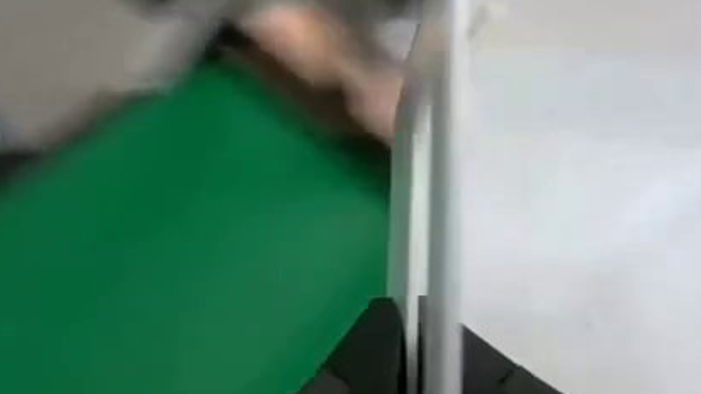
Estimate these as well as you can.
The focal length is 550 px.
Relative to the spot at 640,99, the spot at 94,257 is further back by 9.3 inches.
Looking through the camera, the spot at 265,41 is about 24.6 inches away.
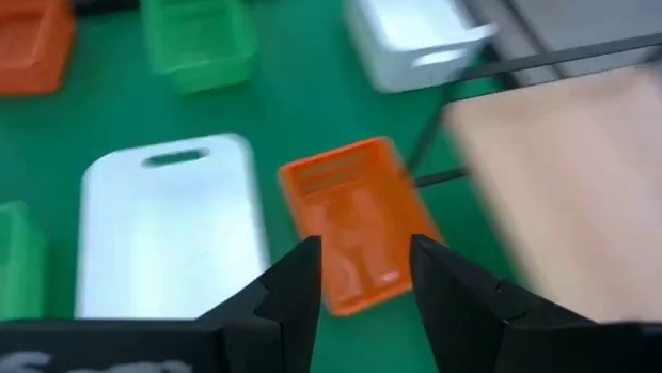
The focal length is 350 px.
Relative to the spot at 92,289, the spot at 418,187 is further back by 5.7 inches.
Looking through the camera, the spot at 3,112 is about 15.9 inches away.
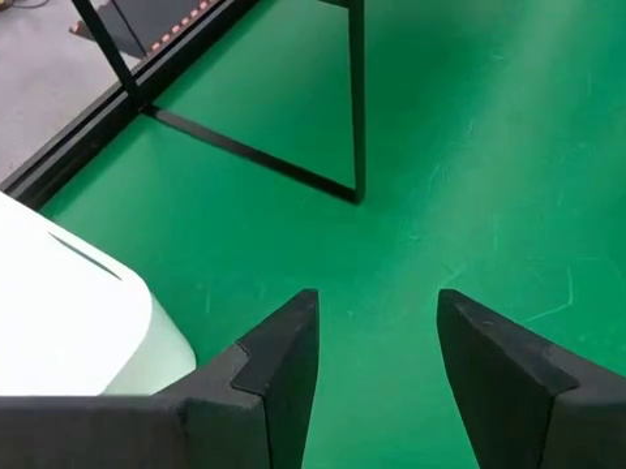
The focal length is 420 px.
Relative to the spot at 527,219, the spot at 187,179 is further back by 1.9 inches.
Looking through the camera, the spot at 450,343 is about 3.7 inches away.
